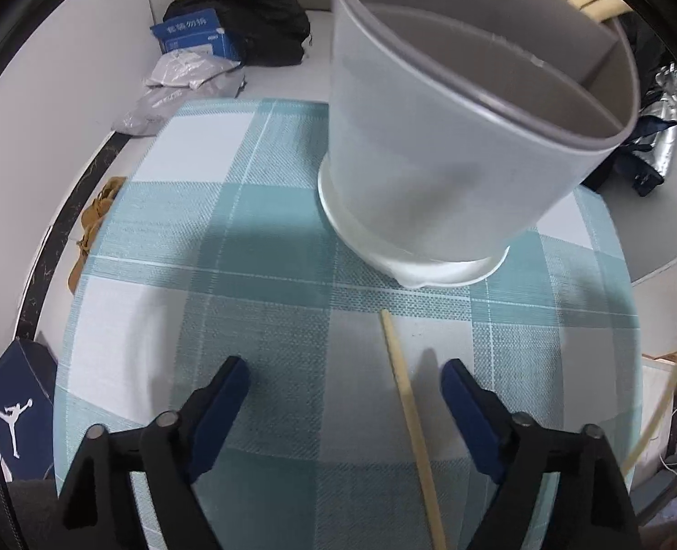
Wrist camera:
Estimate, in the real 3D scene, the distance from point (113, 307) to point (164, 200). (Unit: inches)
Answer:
approx. 2.8 in
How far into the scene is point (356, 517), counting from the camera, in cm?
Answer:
approx. 9.1 cm
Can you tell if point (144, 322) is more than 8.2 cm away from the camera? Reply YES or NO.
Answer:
YES
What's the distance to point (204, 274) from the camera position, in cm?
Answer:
approx. 13.1 cm
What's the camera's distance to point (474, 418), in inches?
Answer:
approx. 3.0 in
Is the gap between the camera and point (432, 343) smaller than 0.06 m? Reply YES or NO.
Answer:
NO
